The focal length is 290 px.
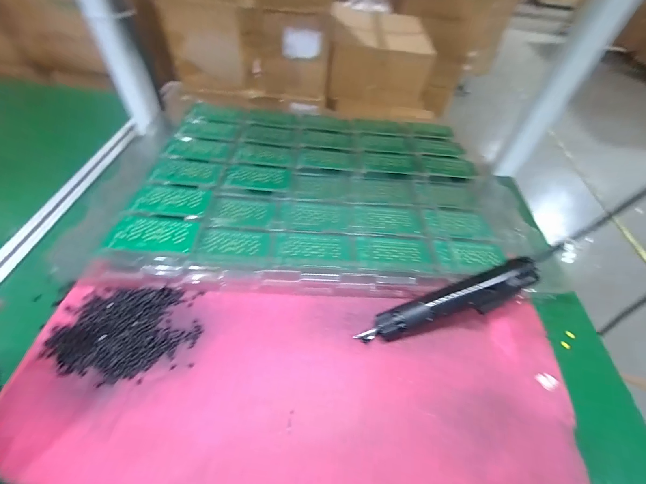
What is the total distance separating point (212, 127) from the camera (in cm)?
58.4

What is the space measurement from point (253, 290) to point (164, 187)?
23.0 centimetres

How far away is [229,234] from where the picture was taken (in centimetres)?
41.9

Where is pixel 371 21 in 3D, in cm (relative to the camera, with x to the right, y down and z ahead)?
(26.5, -120.4, 158.4)

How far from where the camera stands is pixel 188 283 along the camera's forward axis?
1.264 feet

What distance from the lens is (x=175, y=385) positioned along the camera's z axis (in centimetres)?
31.6

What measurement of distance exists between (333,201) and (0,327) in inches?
17.91

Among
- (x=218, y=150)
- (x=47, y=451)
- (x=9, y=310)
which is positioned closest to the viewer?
(x=47, y=451)

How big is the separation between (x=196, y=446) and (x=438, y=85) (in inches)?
95.76

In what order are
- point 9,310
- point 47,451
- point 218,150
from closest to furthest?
1. point 47,451
2. point 9,310
3. point 218,150

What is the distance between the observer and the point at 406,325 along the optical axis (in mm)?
350

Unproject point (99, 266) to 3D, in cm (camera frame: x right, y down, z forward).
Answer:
(-29.2, 3.2, 37.9)

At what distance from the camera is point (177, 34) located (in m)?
0.893

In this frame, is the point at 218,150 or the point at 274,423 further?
the point at 218,150

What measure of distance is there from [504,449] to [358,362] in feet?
0.557

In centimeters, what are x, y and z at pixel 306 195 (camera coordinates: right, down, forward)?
(-2.8, -7.8, 48.9)

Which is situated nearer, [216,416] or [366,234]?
[216,416]

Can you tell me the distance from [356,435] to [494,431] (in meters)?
0.150

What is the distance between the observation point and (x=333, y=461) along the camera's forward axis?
0.284 metres

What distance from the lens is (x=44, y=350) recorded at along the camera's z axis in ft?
1.070

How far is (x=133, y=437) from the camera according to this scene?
0.285 metres

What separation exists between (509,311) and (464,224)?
0.479ft
